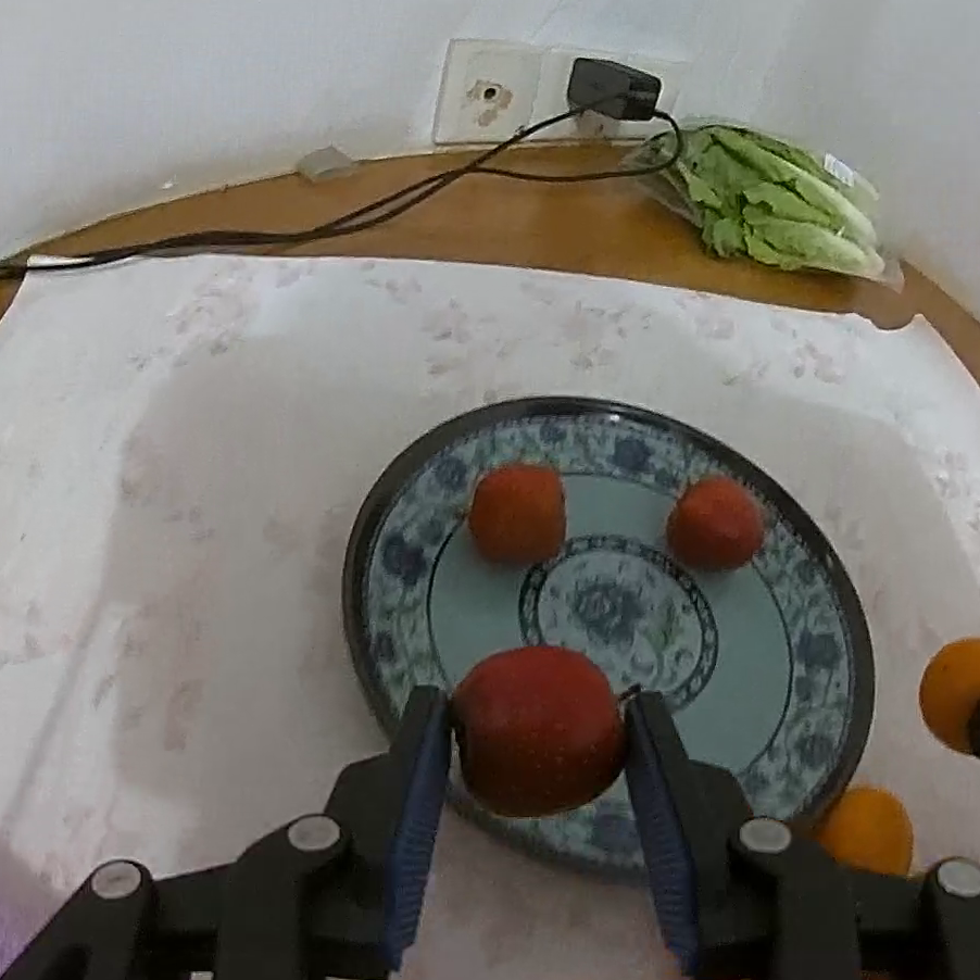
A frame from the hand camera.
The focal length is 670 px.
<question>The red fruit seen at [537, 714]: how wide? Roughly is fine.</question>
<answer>0.03 meters</answer>
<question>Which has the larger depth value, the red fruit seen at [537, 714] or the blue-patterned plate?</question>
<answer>the blue-patterned plate</answer>
